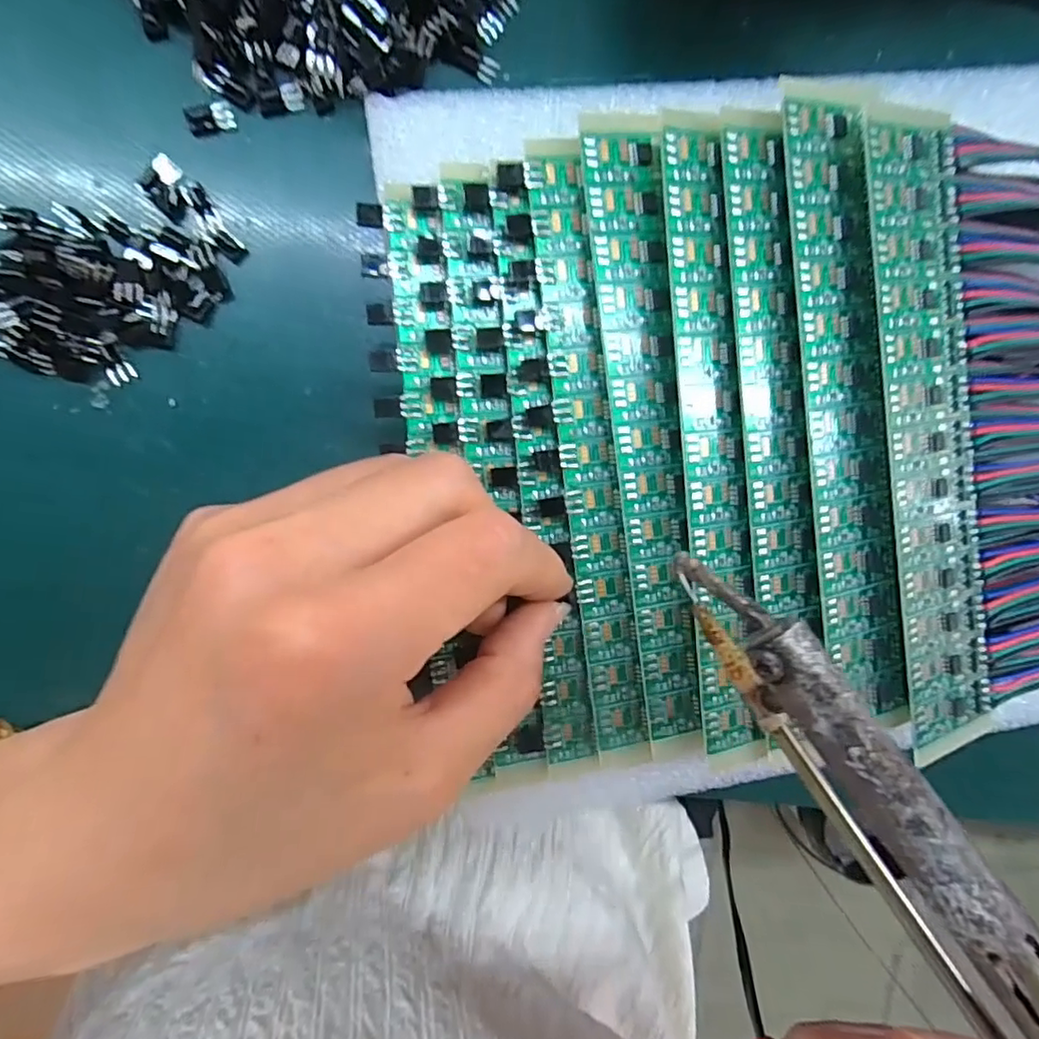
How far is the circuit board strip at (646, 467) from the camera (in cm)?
15.6
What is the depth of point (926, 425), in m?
0.150
